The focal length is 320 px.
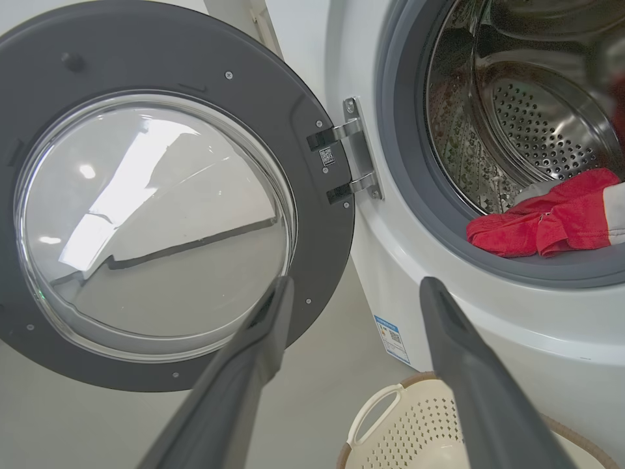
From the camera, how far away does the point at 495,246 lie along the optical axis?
0.326 meters

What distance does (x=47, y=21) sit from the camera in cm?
28.0

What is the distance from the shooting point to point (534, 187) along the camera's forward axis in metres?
0.436

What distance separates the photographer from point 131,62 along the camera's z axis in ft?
0.999

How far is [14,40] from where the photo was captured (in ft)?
0.915

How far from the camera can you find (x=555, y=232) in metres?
0.286

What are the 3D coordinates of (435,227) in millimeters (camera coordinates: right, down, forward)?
(149, -8, 365)

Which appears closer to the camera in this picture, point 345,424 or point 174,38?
point 174,38

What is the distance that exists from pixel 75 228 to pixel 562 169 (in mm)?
662

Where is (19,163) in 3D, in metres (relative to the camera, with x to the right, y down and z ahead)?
(-0.275, -0.066, 0.313)

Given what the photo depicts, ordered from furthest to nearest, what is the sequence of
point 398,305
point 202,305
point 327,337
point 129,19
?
point 327,337 → point 398,305 → point 202,305 → point 129,19

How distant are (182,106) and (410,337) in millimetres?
460

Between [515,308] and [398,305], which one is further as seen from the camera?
[398,305]

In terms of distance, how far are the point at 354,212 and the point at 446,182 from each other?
126mm

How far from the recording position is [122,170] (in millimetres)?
327

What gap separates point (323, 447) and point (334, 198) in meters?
0.419

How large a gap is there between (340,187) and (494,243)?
0.633 ft

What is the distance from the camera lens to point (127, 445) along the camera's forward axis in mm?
657

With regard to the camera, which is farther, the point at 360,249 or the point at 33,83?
the point at 360,249

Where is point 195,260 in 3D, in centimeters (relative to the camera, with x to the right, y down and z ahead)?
(-12.9, 3.0, 36.8)

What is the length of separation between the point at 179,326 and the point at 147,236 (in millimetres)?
116

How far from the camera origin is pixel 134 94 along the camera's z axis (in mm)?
317

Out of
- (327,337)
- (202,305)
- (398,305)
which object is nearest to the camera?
(202,305)
